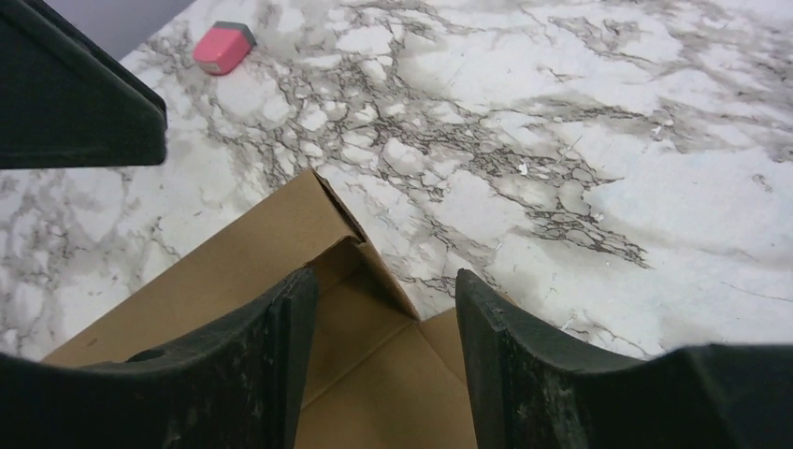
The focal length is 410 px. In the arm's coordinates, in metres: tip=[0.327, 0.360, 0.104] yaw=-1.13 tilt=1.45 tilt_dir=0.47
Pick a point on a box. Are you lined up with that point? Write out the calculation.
Box: pixel (386, 392)
Going straight down, the gripper lands at: (425, 345)
Error right in the picture ≈ -0.022 m
Error up in the picture ≈ -0.023 m
Picture right, in the arm's axes = (cos(yaw), sin(yaw)) = (cos(-1.13), sin(-1.13)) = (0.427, -0.904)
Picture up, in the arm's axes = (-sin(yaw), cos(yaw)) = (0.904, 0.427)
Move = error right * picture right + error up * picture up = -0.022 * (0.427, -0.904) + (-0.023) * (0.904, 0.427) = (-0.030, 0.010) m
Goal = tip + move = (0.327, 0.360) + (-0.030, 0.010) = (0.297, 0.370) m
Distance to move = sqrt((-0.030)^2 + 0.010^2) = 0.032 m
Lined up (within 0.02 m)? 0.032 >= 0.02, so no
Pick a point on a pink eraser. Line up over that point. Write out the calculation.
Pink eraser: pixel (226, 42)
Going straight down, the gripper lands at: (425, 345)
Error right in the picture ≈ -0.173 m
Error up in the picture ≈ 0.289 m
Picture right, in the arm's axes = (cos(yaw), sin(yaw)) = (cos(-1.13), sin(-1.13)) = (0.427, -0.904)
Picture up, in the arm's axes = (-sin(yaw), cos(yaw)) = (0.904, 0.427)
Move = error right * picture right + error up * picture up = -0.173 * (0.427, -0.904) + 0.289 * (0.904, 0.427) = (0.187, 0.280) m
Goal = tip + move = (0.327, 0.360) + (0.187, 0.280) = (0.514, 0.640) m
Distance to move = sqrt(0.187^2 + 0.280^2) = 0.337 m
Lined up before moving (within 0.02 m)? 0.337 >= 0.02, so no
